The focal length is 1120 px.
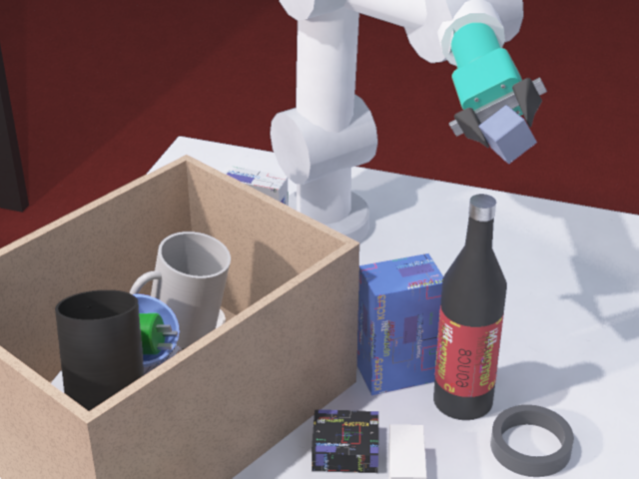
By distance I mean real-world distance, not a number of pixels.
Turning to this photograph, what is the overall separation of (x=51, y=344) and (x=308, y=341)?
338 mm

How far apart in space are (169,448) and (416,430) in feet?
0.98

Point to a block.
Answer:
[507,134]

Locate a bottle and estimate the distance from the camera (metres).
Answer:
[470, 320], 1.298 metres

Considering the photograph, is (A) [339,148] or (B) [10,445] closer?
(B) [10,445]

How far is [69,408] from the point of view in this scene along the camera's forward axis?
1095 mm

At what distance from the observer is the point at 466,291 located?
1282 millimetres

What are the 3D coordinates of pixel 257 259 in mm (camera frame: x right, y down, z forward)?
(-81, 27, 1460)

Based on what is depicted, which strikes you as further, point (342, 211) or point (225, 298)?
point (342, 211)

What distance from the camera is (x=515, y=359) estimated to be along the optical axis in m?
1.48

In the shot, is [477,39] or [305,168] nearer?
[477,39]

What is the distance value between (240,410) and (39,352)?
29.9 cm

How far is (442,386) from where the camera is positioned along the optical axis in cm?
137.7

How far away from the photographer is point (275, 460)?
133.6 centimetres

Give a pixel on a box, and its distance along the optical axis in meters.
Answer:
(398,322), 1.368 meters

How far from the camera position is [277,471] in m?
1.32

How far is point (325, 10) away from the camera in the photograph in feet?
4.78

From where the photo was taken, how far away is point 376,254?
65.91 inches

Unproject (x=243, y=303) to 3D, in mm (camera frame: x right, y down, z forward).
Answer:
(-103, 87, 1529)

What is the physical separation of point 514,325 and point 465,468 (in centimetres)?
28.0
